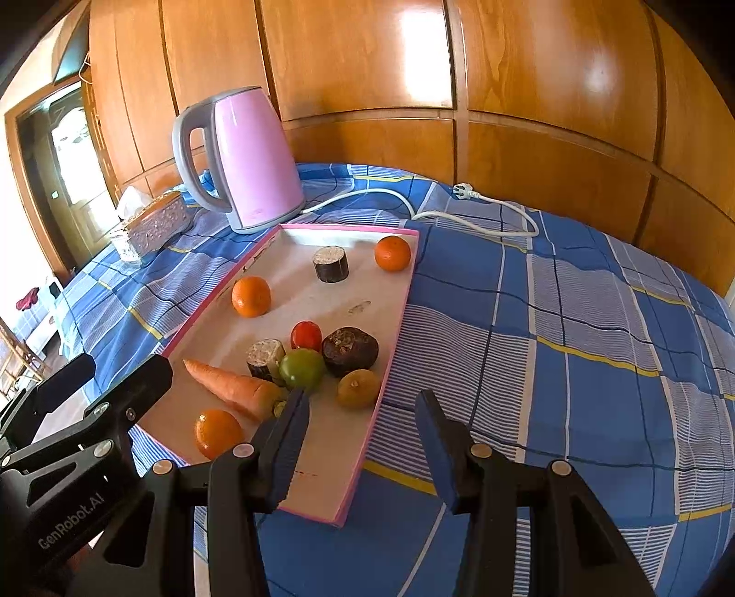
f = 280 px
How wide does the hand have to open to take the yellow fruit at (358, 390) (inches)? Answer: 1.1
What is the distance between the camera and the pink-rimmed tray at (368, 301) (inches)? Answer: 10.4
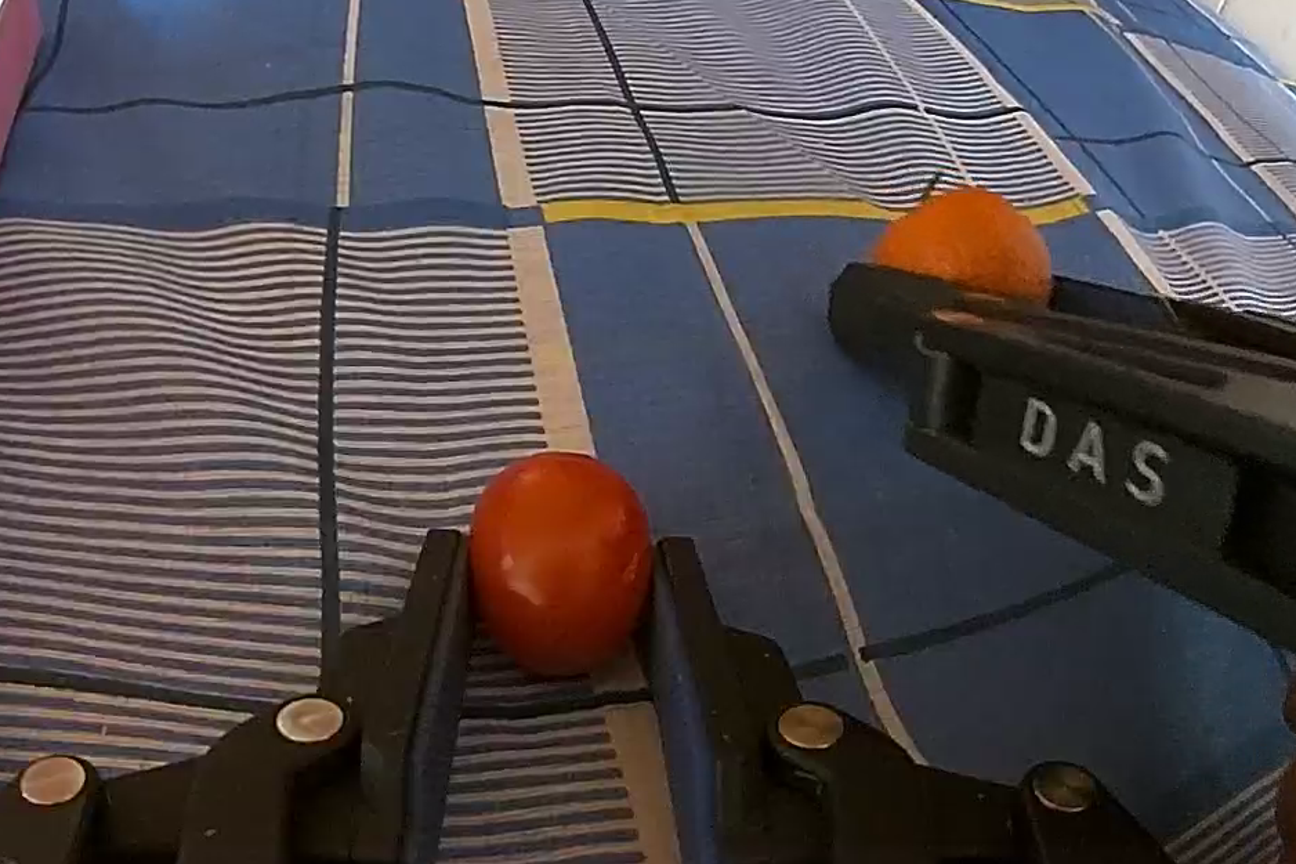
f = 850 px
How wide does the hand have to open to take the tomato at (556, 538) (inches)? Answer: 0.9
What is the distance between the camera and the tomato at (556, 538) (inches)? Answer: 4.2
